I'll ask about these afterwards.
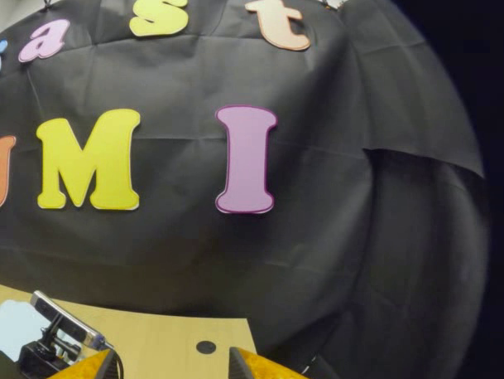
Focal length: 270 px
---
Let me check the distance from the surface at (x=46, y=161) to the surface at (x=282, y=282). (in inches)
33.9
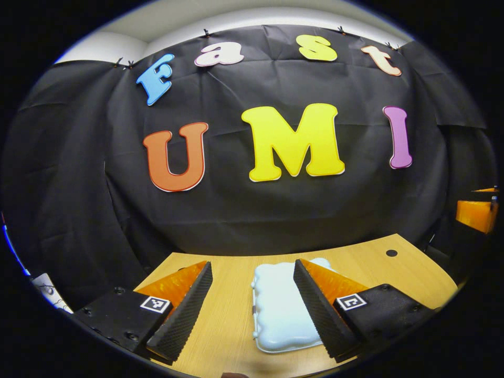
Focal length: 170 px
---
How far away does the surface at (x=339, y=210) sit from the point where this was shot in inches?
21.6
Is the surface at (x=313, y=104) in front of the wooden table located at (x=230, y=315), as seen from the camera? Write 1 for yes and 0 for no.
0
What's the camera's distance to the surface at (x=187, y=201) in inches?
24.5
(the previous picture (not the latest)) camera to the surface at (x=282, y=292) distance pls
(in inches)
32.2
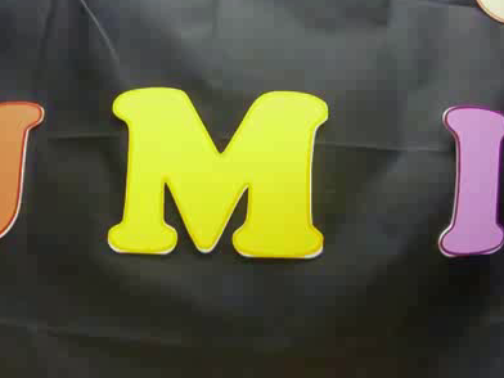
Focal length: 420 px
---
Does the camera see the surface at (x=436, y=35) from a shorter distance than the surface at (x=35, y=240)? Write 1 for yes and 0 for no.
0
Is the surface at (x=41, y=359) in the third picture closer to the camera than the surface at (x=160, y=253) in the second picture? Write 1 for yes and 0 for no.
1
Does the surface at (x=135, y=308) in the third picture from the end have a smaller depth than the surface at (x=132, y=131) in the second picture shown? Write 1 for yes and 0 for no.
0
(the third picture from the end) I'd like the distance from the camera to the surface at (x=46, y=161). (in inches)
26.3
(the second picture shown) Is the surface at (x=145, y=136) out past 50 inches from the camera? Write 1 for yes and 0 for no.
0
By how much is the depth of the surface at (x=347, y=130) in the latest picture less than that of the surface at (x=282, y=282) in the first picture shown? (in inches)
6.5
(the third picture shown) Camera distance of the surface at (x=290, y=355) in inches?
24.1
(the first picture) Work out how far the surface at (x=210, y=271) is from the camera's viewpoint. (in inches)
30.2
